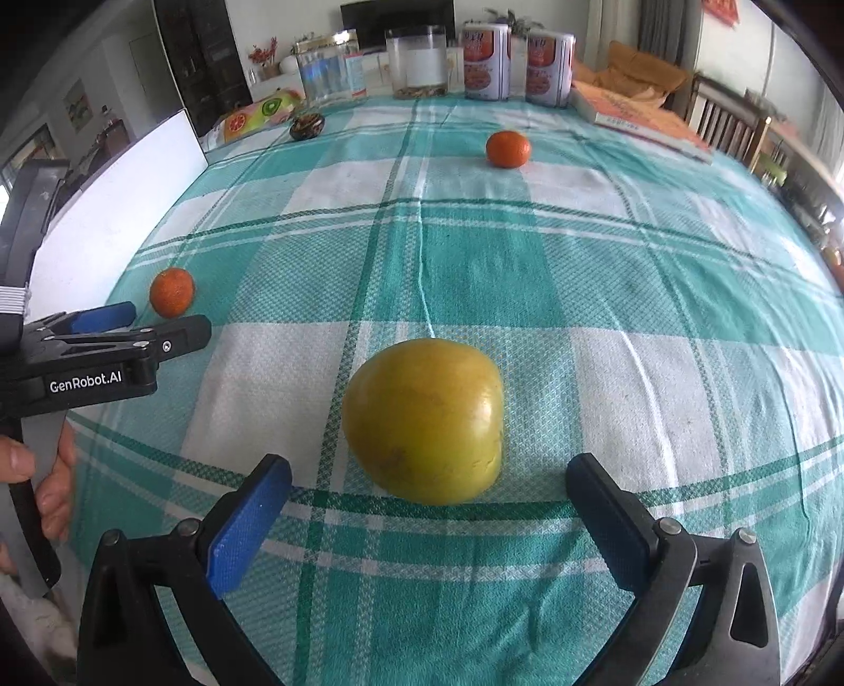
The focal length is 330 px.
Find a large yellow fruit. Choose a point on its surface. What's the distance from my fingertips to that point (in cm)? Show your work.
Where the fingertips would meet: at (429, 452), depth: about 12.9 cm
Large yellow fruit: at (424, 419), depth: about 7.8 cm
Forward = object depth - fingertip depth = 7.8 - 12.9 = -5.1 cm
Right of the fingertips: about -0.2 cm
Down from the fingertips: about -2.3 cm
Straight-line distance = sqrt(forward^2 + right^2 + down^2) = sqrt((-5.1)^2 + (-0.2)^2 + (-2.3)^2) = 5.6 cm
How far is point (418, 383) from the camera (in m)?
0.081
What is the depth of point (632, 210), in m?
0.187
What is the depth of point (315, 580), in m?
0.092
